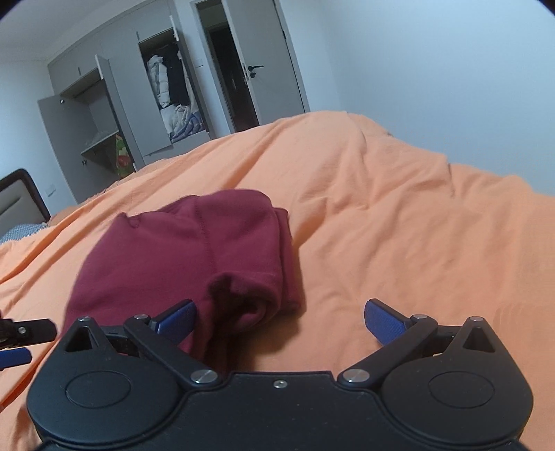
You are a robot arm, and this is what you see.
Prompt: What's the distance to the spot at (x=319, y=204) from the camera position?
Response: 30.9 centimeters

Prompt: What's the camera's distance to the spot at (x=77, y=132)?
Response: 228.7 centimeters

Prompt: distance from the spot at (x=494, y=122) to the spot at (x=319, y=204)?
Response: 130.2 centimeters

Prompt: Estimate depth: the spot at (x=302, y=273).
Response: 23.5 centimeters

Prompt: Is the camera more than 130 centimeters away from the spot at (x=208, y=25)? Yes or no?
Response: Yes

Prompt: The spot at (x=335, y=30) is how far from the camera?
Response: 192.0 centimeters

